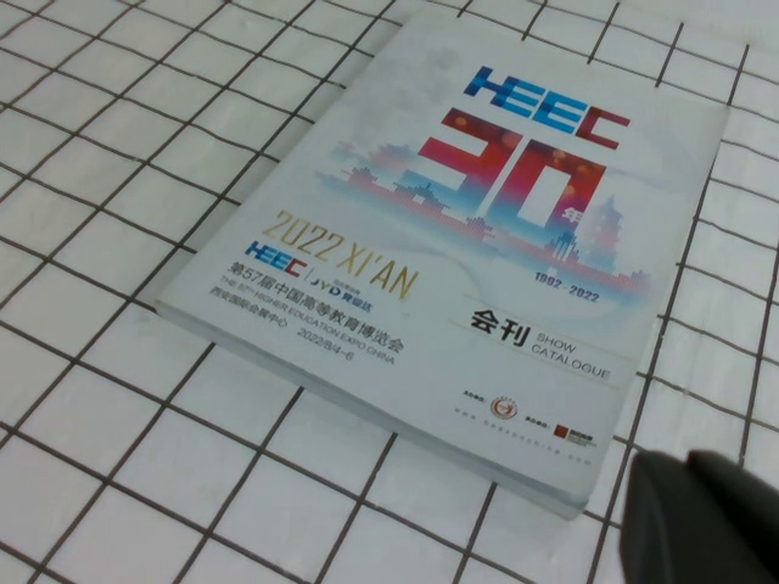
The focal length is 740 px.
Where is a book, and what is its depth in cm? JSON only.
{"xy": [449, 242], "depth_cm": 39.2}
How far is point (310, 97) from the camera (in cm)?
47.7
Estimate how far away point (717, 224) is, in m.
0.435
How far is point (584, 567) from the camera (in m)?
0.309
